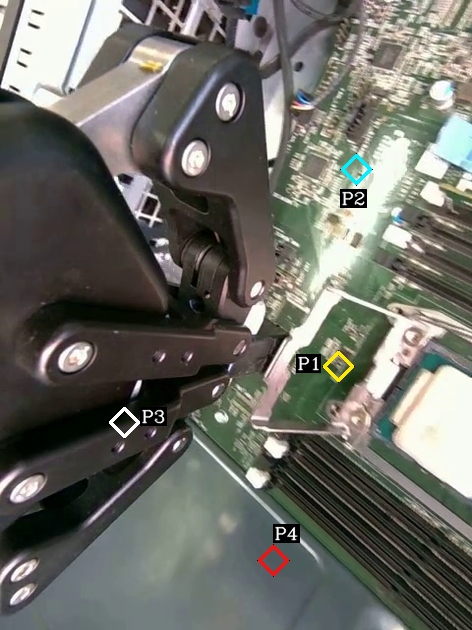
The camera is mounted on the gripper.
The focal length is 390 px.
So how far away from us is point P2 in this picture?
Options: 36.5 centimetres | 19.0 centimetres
19.0 centimetres

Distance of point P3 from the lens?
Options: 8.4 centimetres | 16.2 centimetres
8.4 centimetres

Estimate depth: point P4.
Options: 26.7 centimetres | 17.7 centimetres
17.7 centimetres

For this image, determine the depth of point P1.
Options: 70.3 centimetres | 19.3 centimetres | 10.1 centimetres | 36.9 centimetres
19.3 centimetres

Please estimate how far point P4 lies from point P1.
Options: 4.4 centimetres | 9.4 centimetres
9.4 centimetres

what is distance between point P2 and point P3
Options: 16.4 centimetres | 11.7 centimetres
16.4 centimetres

